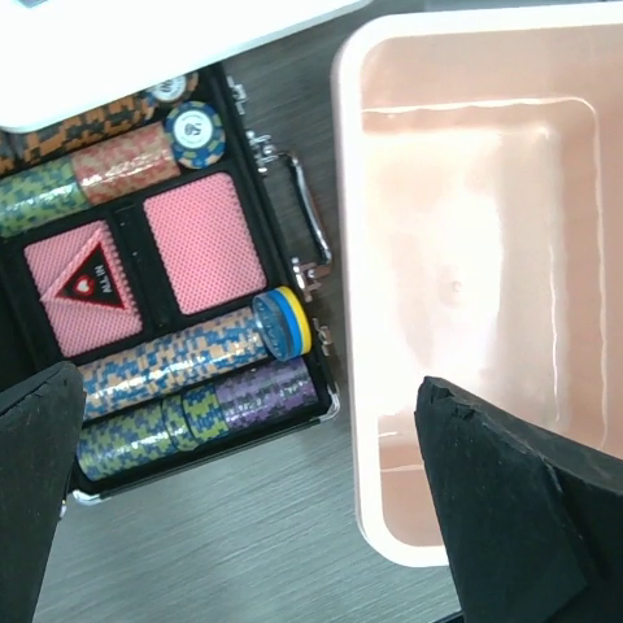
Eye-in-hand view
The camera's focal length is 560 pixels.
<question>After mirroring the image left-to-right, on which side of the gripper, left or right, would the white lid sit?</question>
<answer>right</answer>
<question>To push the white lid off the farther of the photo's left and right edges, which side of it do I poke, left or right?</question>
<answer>left</answer>
